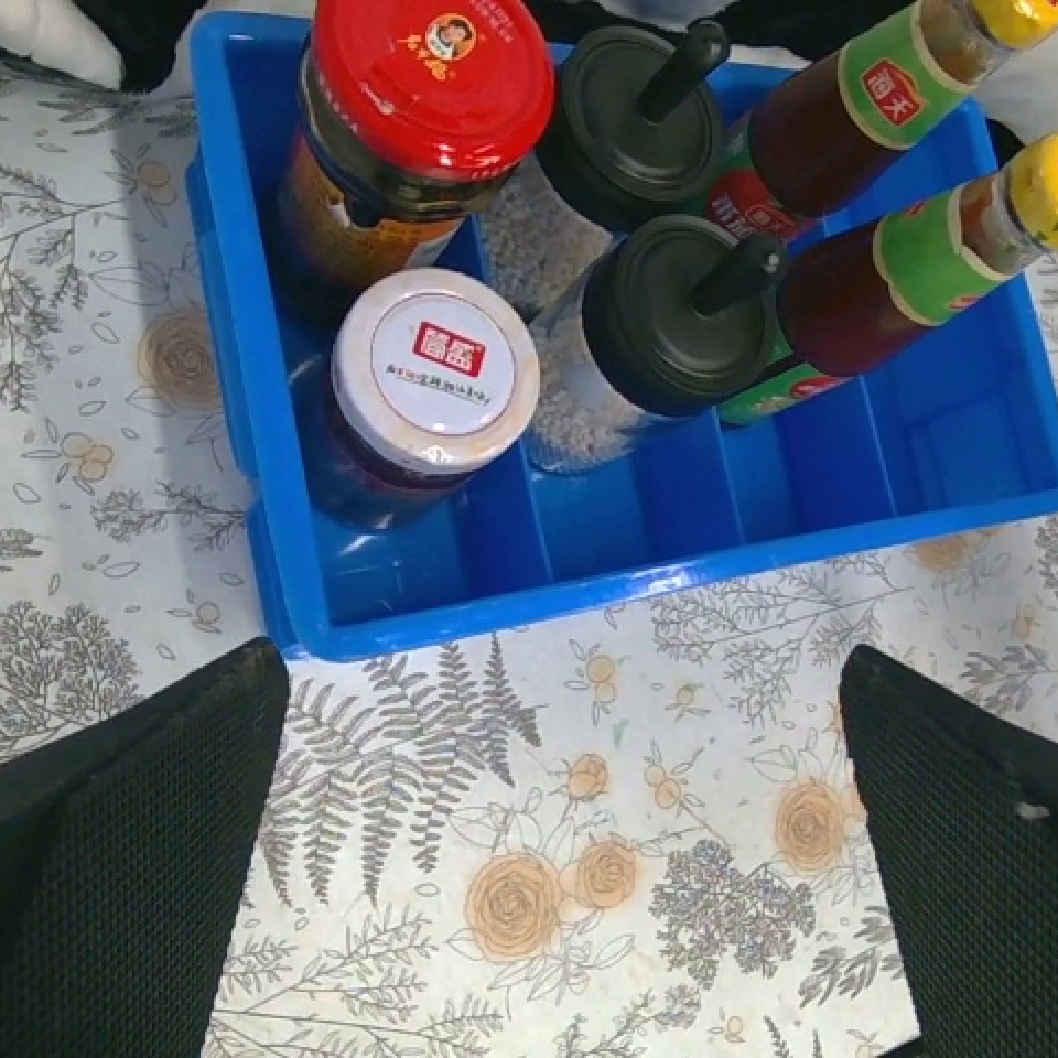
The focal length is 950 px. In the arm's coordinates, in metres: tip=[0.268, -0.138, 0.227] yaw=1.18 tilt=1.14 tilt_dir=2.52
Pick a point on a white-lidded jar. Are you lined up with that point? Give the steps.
White-lidded jar: at (435, 375)
Going straight down, the gripper lands at: (301, 705)
Offset right in the image ≈ 0.013 m
Offset up in the image ≈ 0.092 m
Image right, in the arm's axes = (cos(yaw), sin(yaw)) = (cos(1.18), sin(1.18)) = (0.381, 0.925)
Image up, in the arm's axes = (-sin(yaw), cos(yaw)) = (-0.925, 0.381)
Move = offset right × image right + offset up × image up = 0.013 × (0.381, 0.925) + 0.092 × (-0.925, 0.381) = (-0.080, 0.047) m
Goal = tip + move = (0.268, -0.138) + (-0.080, 0.047) = (0.188, -0.091) m
Distance to move = √((-0.080)² + 0.047²) = 0.093 m
Lined up (within 0.02 m)? 0.093 ≥ 0.02, so no
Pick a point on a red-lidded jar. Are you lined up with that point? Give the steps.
Red-lidded jar: at (428, 76)
Going straight down, the gripper lands at: (301, 705)
Offset right in the image ≈ -0.006 m (measured in the arm's xy plane; from this camera angle, the point appears right of the landing spot)
Offset up in the image ≈ 0.156 m
Image right, in the arm's axes = (cos(yaw), sin(yaw)) = (cos(1.18), sin(1.18)) = (0.381, 0.925)
Image up, in the arm's axes = (-sin(yaw), cos(yaw)) = (-0.925, 0.381)
Move = offset right × image right + offset up × image up = -0.006 × (0.381, 0.925) + 0.156 × (-0.925, 0.381) = (-0.147, 0.054) m
Goal = tip + move = (0.268, -0.138) + (-0.147, 0.054) = (0.121, -0.084) m
Distance to move = √((-0.147)² + 0.054²) = 0.157 m
Lined up (within 0.02 m)? 0.157 ≥ 0.02, so no
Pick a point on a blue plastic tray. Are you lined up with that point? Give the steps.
Blue plastic tray: at (922, 452)
Going straight down, the gripper lands at: (301, 705)
Offset right in the image ≈ 0.297 m
Offset up in the image ≈ 0.132 m
Image right, in the arm's axes = (cos(yaw), sin(yaw)) = (cos(1.18), sin(1.18)) = (0.381, 0.925)
Image up, in the arm's axes = (-sin(yaw), cos(yaw)) = (-0.925, 0.381)
Move = offset right × image right + offset up × image up = 0.297 × (0.381, 0.925) + 0.132 × (-0.925, 0.381) = (-0.009, 0.325) m
Goal = tip + move = (0.268, -0.138) + (-0.009, 0.325) = (0.259, 0.187) m
Distance to move = √((-0.009)² + 0.325²) = 0.325 m
Lined up (within 0.02 m)? 0.325 ≥ 0.02, so no
